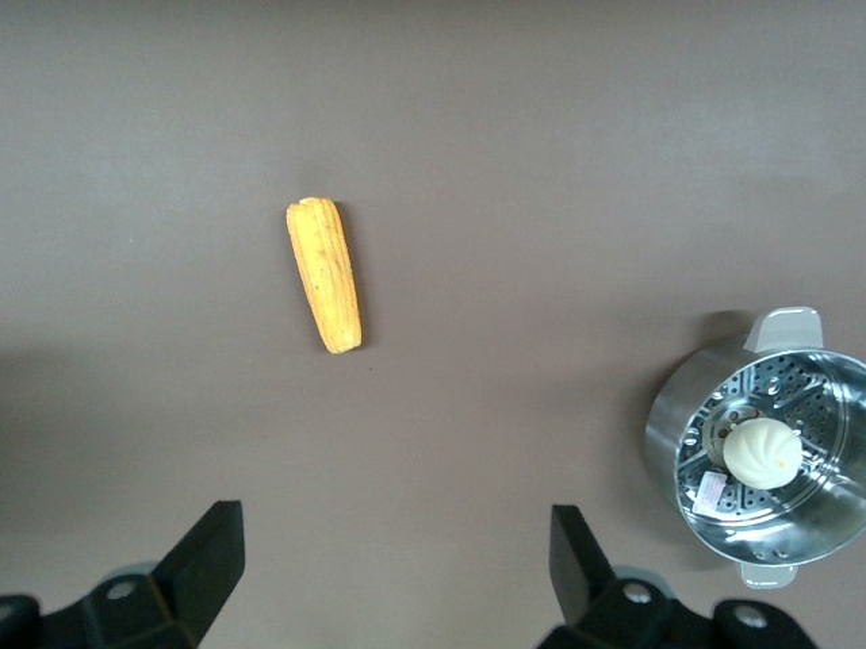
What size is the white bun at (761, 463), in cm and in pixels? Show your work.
True size ≈ 7.6 cm
Endpoints: (761, 418), (761, 490)
Size in pixels = 490 - 418 = 72 px
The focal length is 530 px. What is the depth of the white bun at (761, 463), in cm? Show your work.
Depth = focal length · true size / size in pixels = 530 · 7.6 / 72 = 55.9 cm
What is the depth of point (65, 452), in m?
0.585
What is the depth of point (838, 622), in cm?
65.1
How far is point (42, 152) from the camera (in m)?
0.519
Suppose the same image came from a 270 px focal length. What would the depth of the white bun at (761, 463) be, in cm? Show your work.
Depth = focal length · true size / size in pixels = 270 · 7.6 / 72 = 28.5 cm
